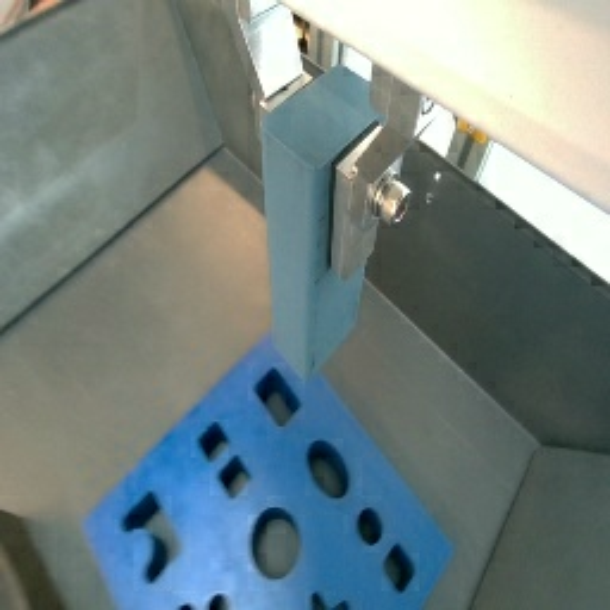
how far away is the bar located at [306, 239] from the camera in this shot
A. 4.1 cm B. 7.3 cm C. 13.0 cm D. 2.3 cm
C
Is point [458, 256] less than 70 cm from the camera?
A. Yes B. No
A
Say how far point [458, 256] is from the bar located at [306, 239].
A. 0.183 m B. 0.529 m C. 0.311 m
C
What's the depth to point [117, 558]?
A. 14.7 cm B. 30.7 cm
B
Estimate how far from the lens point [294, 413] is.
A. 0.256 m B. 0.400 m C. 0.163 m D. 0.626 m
B
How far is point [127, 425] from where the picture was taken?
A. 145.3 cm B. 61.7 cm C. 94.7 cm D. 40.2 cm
D
